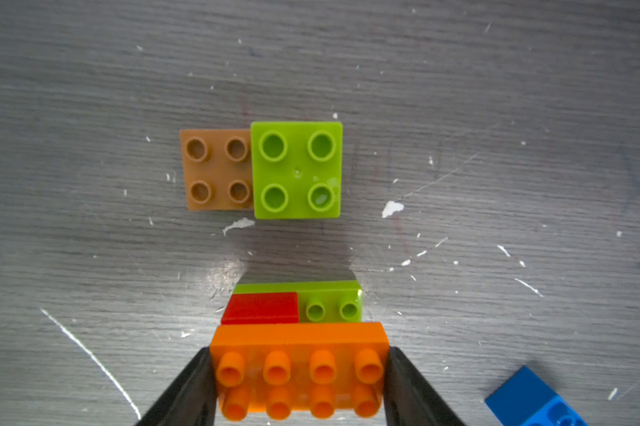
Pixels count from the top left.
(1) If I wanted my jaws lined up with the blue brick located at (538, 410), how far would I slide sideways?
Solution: right: 11.8 centimetres
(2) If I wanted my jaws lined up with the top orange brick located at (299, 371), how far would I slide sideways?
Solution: left: 0.4 centimetres
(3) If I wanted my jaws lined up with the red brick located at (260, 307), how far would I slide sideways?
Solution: left: 2.2 centimetres
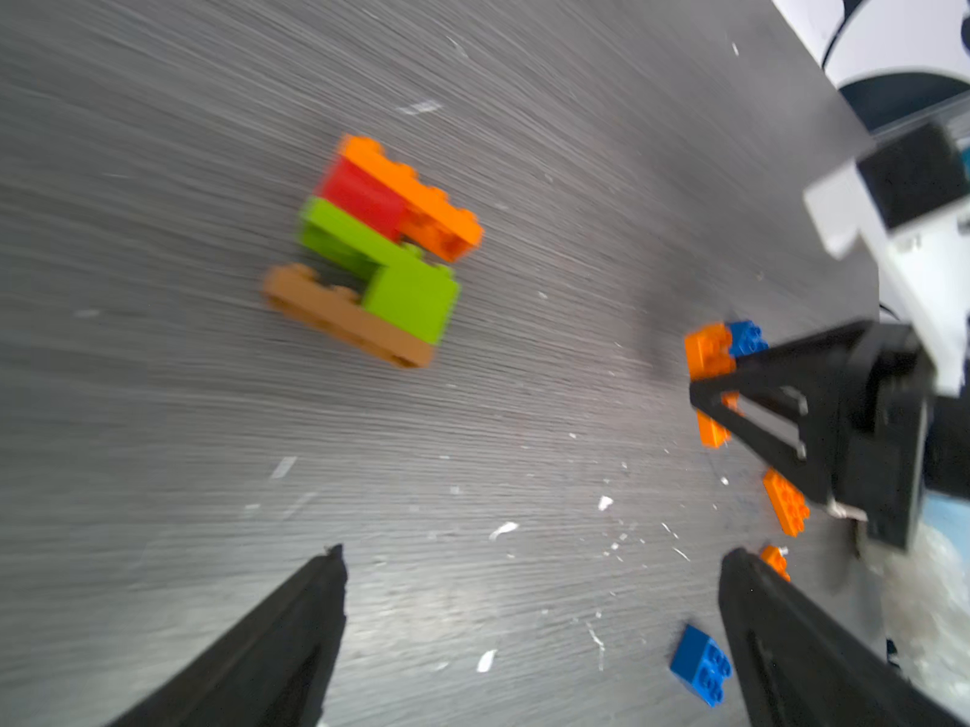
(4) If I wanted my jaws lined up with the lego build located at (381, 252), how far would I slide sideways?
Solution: left: 5.7 centimetres
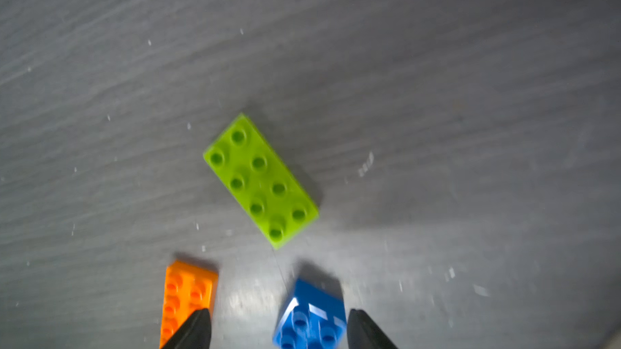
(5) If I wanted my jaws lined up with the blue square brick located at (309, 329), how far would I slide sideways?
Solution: right: 1.1 centimetres
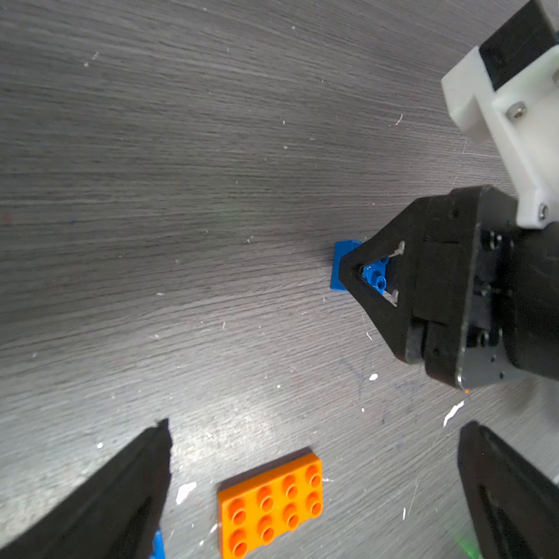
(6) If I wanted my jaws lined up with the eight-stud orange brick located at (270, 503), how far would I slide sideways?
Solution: left: 2.1 centimetres
